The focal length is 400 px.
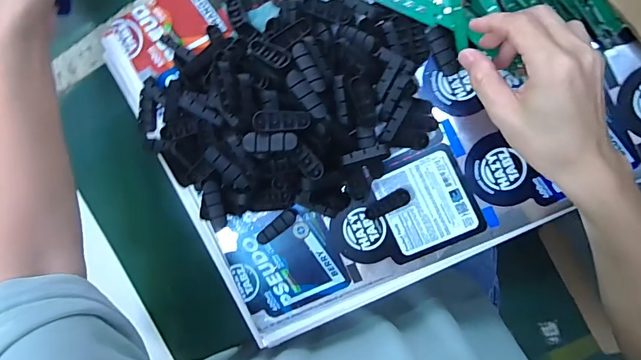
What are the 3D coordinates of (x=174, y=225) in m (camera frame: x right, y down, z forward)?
(-0.182, 0.057, 0.493)

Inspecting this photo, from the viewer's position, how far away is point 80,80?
438 millimetres

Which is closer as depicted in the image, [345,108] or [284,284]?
[345,108]

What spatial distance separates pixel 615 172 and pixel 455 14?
0.610ft

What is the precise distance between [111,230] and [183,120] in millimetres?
176

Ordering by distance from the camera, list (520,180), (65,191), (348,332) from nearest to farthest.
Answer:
(65,191)
(520,180)
(348,332)

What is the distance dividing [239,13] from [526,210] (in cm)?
37.5

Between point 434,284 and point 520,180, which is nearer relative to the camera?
point 520,180

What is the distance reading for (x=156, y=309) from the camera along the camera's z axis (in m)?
0.472

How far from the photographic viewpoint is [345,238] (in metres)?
0.420

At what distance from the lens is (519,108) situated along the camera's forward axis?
0.302 m

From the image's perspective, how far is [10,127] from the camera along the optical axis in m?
0.311

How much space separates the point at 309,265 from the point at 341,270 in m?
0.035

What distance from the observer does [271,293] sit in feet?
1.415

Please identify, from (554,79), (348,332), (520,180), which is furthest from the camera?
(348,332)

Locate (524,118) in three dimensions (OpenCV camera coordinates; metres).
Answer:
(0.149, -0.045, 0.299)

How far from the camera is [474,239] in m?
0.403

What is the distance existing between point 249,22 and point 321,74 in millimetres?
105

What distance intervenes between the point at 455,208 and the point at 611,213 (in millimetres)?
131

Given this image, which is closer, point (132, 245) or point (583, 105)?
point (583, 105)

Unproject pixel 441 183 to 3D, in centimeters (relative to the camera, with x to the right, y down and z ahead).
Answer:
(12.0, 0.3, 40.5)

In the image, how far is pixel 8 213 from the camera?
0.304m

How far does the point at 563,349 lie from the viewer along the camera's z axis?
3.816 ft
